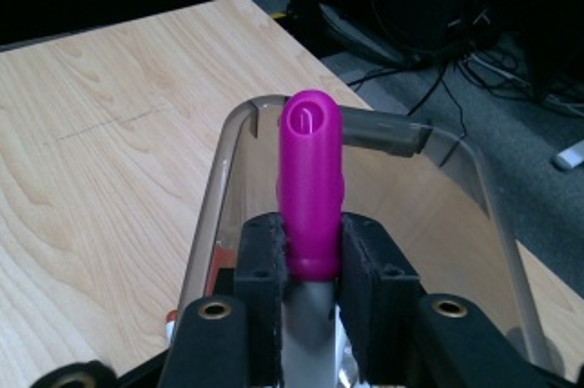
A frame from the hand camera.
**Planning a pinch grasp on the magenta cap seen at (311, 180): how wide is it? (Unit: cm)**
1.6 cm

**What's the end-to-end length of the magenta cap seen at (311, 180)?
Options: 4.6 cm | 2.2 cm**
4.6 cm

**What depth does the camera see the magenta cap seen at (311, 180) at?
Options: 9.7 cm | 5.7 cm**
9.7 cm

